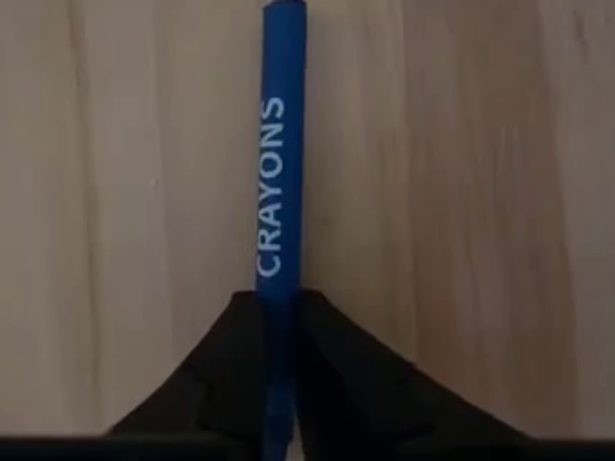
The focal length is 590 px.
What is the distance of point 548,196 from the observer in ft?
0.27

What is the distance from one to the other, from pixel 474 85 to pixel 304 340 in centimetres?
4.3

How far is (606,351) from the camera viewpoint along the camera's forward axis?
0.09m

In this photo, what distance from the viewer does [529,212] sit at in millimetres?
84

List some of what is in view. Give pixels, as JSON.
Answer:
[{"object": "blue crayon", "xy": [274, 167]}]

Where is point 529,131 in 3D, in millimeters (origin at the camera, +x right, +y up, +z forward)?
(29, 13, 82)

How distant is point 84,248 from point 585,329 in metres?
0.07

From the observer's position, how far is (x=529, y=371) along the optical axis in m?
0.09

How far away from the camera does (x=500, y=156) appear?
8.3 cm

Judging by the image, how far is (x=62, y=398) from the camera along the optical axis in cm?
8.6

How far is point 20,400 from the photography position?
8.6cm

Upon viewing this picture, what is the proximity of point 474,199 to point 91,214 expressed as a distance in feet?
0.18

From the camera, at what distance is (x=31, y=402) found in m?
0.09

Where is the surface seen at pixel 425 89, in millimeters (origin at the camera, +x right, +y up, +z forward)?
(16, 19, 83)
